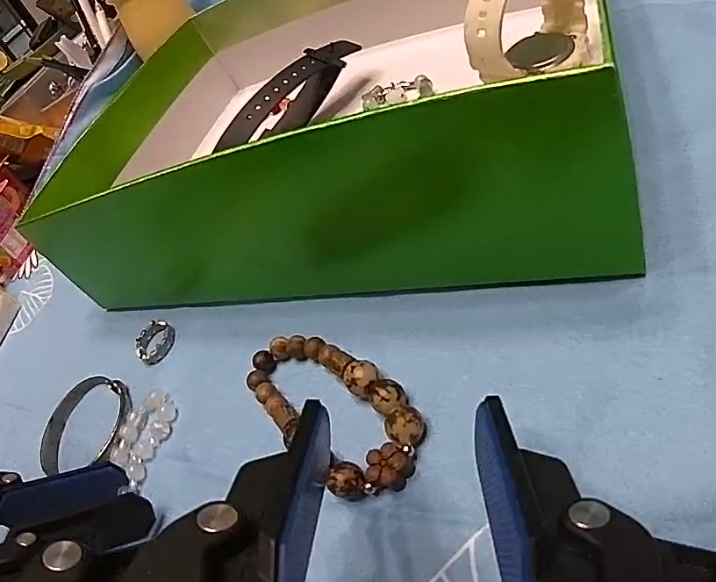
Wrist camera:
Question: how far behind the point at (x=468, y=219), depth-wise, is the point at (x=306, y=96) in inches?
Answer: ~5.0 in.

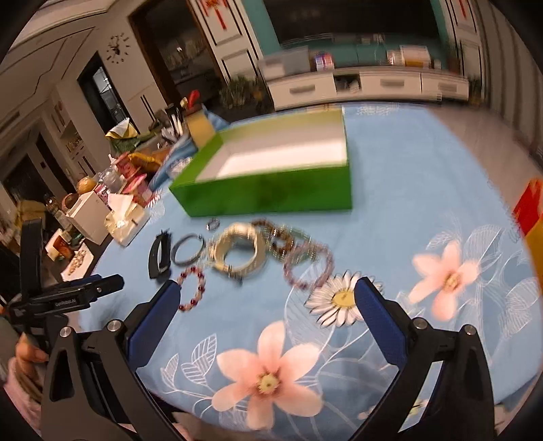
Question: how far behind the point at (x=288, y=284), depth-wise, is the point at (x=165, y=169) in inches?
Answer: ~11.6 in.

